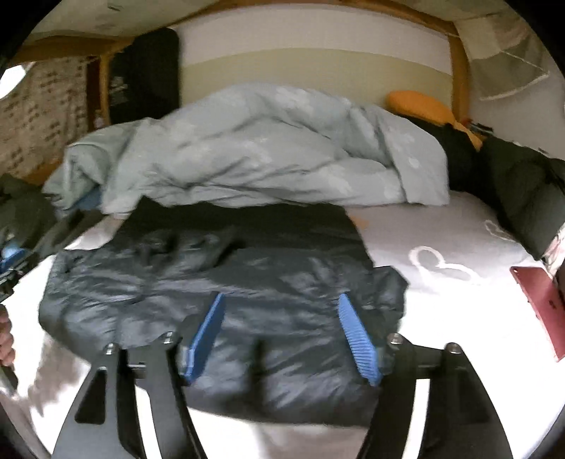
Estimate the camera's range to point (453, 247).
338 mm
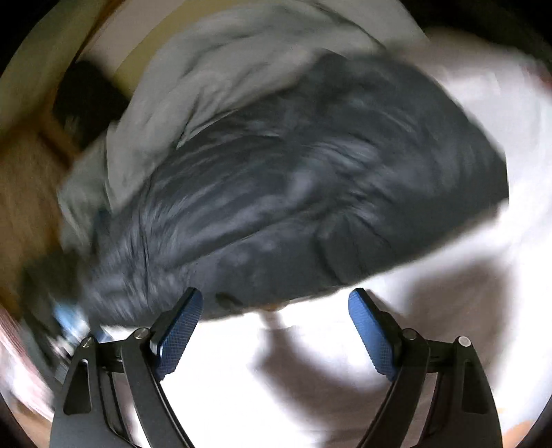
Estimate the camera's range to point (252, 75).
345 mm
